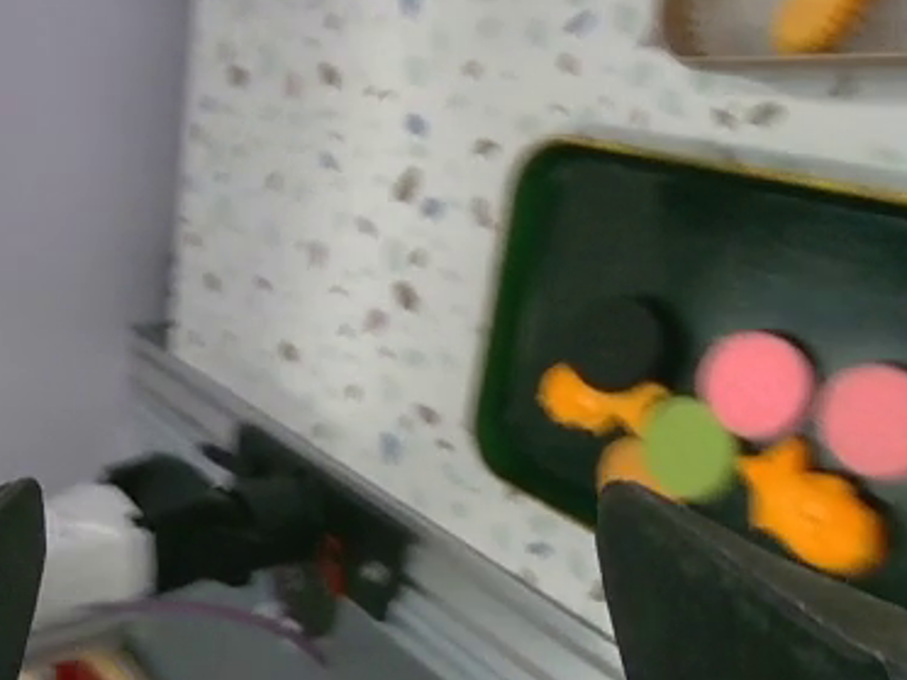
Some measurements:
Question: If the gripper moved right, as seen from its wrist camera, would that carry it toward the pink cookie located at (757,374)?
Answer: yes

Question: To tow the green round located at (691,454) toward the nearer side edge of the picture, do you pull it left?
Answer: no

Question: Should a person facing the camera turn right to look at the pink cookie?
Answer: no

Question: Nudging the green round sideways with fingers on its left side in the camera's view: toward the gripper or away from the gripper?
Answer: away from the gripper

